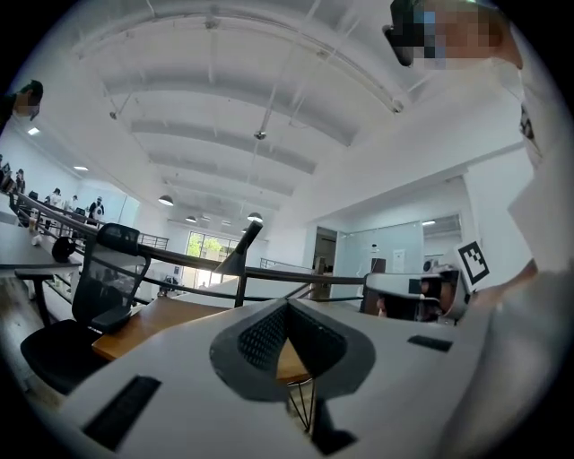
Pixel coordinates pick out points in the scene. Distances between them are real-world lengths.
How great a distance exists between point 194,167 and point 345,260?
632.9 centimetres

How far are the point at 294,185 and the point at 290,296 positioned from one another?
12.085ft

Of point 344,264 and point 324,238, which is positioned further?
point 324,238

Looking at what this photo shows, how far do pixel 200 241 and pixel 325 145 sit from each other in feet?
22.908

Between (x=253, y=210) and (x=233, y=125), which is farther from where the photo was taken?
(x=253, y=210)

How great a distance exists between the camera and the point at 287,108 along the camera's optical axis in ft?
6.540

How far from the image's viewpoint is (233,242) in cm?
701.0

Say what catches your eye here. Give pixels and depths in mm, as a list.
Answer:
- lamp (240, 255): 523 mm

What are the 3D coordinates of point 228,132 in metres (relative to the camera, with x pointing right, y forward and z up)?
(-1.472, 2.822, 2.488)

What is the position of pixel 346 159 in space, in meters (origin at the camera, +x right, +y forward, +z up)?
(1.259, 2.517, 1.504)

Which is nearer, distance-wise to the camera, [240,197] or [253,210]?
[240,197]

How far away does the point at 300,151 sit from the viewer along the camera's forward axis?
3.198 meters

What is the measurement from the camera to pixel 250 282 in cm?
239.6

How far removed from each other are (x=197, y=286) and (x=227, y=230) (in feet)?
14.100

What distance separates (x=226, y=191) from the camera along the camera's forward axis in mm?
5593

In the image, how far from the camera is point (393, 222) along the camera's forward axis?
10.172 ft

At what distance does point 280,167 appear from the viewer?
12.714 feet

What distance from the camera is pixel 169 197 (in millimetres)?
3615
